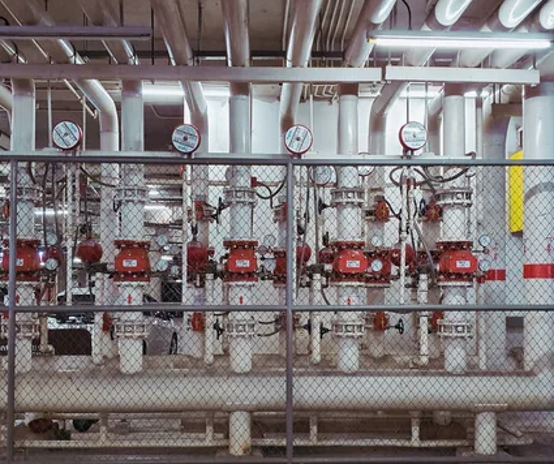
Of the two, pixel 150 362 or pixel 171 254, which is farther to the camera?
pixel 171 254

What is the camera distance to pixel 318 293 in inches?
206

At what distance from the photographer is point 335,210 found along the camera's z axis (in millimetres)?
5731

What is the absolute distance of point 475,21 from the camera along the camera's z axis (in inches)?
267

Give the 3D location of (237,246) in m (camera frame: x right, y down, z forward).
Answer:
(-0.33, 0.13, 5.10)

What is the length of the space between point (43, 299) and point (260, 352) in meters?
2.36

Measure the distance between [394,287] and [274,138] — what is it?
2.55 meters

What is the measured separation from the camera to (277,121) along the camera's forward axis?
24.9 feet

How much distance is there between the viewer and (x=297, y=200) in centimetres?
622

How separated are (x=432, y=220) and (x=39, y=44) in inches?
163

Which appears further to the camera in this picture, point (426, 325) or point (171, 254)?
point (171, 254)

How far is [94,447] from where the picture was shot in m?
4.84

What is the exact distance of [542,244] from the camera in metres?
5.43

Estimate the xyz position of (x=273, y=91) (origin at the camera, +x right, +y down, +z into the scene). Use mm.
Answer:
(-44, -1750, 7594)

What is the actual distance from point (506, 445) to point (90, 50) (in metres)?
6.34

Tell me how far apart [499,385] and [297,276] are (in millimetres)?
2070

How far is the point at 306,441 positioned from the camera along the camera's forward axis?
491 cm

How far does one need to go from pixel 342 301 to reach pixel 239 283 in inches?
35.3

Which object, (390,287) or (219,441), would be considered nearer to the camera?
(219,441)

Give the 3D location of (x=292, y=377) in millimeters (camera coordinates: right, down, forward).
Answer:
(119, 1107, 4476)

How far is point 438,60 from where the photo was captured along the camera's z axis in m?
7.05
